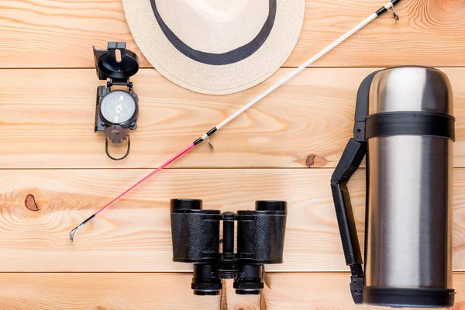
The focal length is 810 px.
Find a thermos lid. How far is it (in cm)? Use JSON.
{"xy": [411, 91], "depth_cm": 105.2}
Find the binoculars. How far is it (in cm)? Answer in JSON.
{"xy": [228, 261], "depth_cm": 108.1}
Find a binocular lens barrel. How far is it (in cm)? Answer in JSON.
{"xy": [194, 232], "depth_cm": 107.6}
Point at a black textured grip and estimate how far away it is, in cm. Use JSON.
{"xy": [261, 238], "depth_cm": 107.5}
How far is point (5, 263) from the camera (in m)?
1.149
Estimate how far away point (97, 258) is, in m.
1.152
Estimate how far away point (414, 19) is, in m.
1.177
